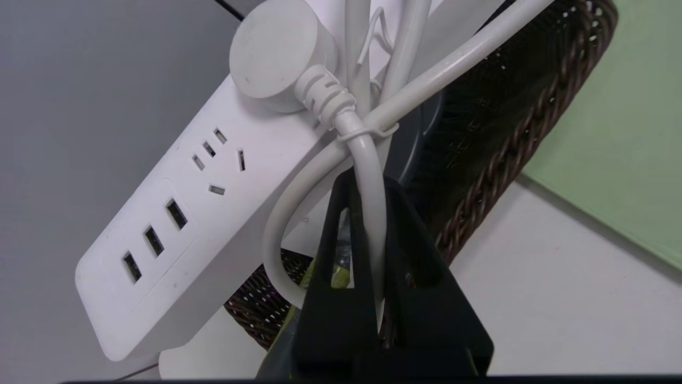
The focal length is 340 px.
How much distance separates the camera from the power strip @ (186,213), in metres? 0.125 metres
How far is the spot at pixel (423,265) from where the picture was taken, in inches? 3.4 inches
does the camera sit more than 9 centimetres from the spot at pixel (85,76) yes
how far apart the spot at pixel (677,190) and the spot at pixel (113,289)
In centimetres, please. 34.1 centimetres
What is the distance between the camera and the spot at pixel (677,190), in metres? 0.235 metres
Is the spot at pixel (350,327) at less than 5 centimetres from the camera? no
